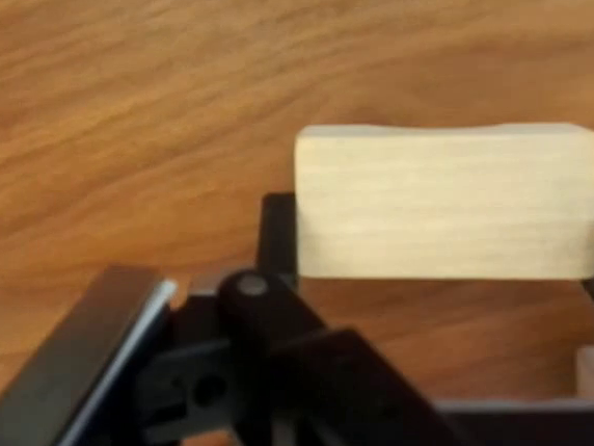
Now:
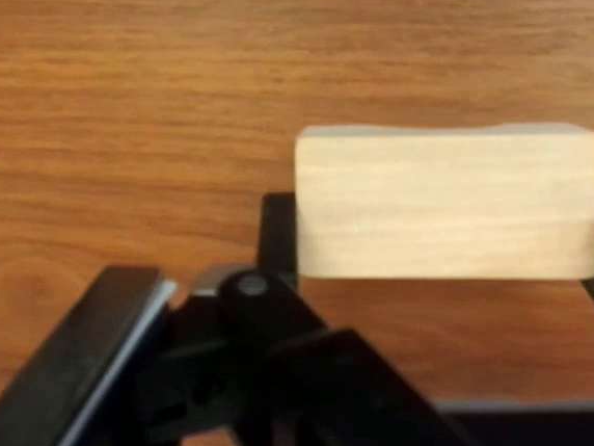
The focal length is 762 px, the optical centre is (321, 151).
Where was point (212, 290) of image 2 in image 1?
on the gripper
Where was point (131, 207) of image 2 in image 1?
[439, 16]
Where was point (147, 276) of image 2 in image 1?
on the gripper
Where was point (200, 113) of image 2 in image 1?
out of view
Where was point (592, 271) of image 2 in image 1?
on the gripper
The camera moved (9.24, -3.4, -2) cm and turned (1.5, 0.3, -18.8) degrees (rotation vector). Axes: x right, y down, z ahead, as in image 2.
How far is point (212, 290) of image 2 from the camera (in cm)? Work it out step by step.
Same point in image 1: it moves with the camera, so can't triangulate
Estimated depth: about 12.6 cm
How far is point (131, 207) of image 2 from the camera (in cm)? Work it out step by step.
Same point in image 1: (439, 16)
Lens distortion: small
Corrected for the turn = (439, 16) rotated by (-1.5, -0.3, 18.8) degrees = (468, 81)
Parallax in x = 468 - 131 = 337 px
Pixels from centre = 468 - 321 = 147 px
Depth = (focal length * move right - pixels from centre * move ahead) / parallax = (762 * 9.24 - 147 * (-2)) / 337 = (7040.88 - (-294)) / 337 = 7334.88 / 337 = 21.8 cm
